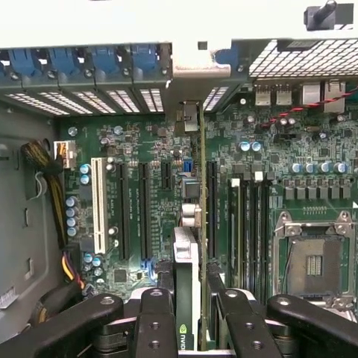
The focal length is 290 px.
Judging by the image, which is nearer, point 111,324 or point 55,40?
point 111,324

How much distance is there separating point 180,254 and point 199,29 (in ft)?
0.32

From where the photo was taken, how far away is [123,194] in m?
0.27

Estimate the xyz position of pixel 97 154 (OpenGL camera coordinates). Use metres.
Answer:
(-0.075, 0.022, -0.268)

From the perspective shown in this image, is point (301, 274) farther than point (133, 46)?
Yes

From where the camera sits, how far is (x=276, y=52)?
17.3cm

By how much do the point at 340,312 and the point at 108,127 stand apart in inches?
10.80

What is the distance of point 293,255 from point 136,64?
0.730 feet

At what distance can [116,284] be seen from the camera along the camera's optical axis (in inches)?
10.83

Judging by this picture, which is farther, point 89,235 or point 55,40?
point 89,235

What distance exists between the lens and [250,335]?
0.260 feet

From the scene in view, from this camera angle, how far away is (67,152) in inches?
9.73

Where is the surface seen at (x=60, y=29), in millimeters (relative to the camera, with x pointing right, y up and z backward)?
(-47, 60, -116)

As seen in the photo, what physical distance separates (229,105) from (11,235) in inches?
7.99

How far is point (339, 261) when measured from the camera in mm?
275

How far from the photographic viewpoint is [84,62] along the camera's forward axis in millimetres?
153

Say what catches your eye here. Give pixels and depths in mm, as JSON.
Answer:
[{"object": "bare CPU socket", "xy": [313, 262], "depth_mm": 276}, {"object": "gpu", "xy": [188, 262], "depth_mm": 132}, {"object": "motherboard", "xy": [306, 194], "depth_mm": 270}, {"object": "blue slot clips", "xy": [67, 64], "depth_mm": 146}]

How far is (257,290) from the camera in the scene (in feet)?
0.91
